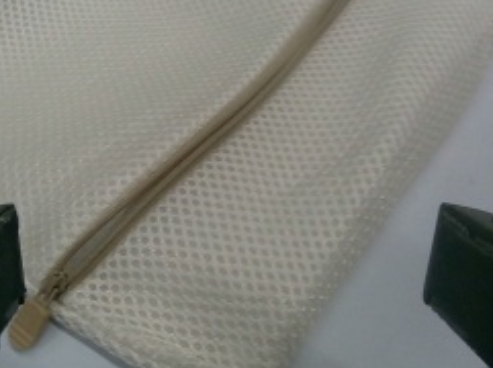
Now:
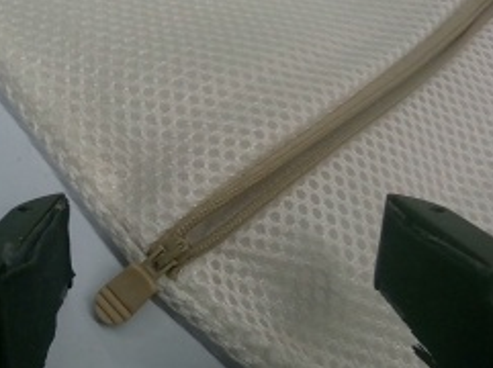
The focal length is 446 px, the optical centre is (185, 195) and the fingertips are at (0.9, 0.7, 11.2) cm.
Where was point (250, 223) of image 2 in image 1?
[115, 249]
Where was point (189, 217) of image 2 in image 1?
[64, 255]
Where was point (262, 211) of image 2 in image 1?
[124, 238]
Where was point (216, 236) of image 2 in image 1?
[90, 264]
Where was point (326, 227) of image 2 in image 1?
[174, 240]
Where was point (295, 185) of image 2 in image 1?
[148, 212]
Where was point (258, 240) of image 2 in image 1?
[123, 260]
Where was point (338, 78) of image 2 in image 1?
[181, 126]
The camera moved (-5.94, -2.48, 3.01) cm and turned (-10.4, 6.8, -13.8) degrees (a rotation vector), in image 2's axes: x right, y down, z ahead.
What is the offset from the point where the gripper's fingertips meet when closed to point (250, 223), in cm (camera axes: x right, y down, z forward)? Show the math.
Same point in image 1: (115, 249)
Lens distortion: small
Corrected for the turn = (115, 249) rotated by (10.4, -6.8, 13.8) degrees = (59, 144)
Shift in x = 59 - 250 = -191 px
Pixels from centre = 59 - 185 = -126 px
Depth = (focal length * move right - pixels from centre * move ahead) / shift = (446 * (-5.94) - (-126) * 3.01) / (-191) = (-2649.24 - (-379.26)) / (-191) = -2269.98 / (-191) = 11.9 cm
Right of the camera = (x - centre x) * depth / focal length = (250 - 185) * 11.9 / 446 = 1.7 cm
Down from the camera = (y - centre y) * depth / focal length = (223 - 195) * 11.9 / 446 = 0.7 cm
Offset = (right, down, depth) - fingertips = (1.7, 0.7, 11.9) - (0.9, 0.7, 11.2) = (0.8, 0.0, 0.7) cm
Would closing now pinch that exact spot? maybe
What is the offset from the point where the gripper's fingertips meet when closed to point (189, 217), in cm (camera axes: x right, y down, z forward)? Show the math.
Same point in image 1: (64, 255)
Lens distortion: small
Corrected for the turn = (64, 255) rotated by (10.4, -6.8, 13.8) degrees = (4, 137)
Shift in x = 4 - 189 = -185 px
Pixels from centre = 4 - 185 = -181 px
Depth = (focal length * move right - pixels from centre * move ahead) / shift = (446 * (-5.94) - (-181) * 3.01) / (-185) = (-2649.24 - (-544.81)) / (-185) = -2104.43 / (-185) = 11.4 cm
Right of the camera = (x - centre x) * depth / focal length = (189 - 185) * 11.4 / 446 = 0.1 cm
Down from the camera = (y - centre y) * depth / focal length = (217 - 195) * 11.4 / 446 = 0.6 cm
Offset = (right, down, depth) - fingertips = (0.1, 0.6, 11.4) - (0.9, 0.7, 11.2) = (-0.8, -0.1, 0.2) cm
Would closing now pinch that exact spot? yes
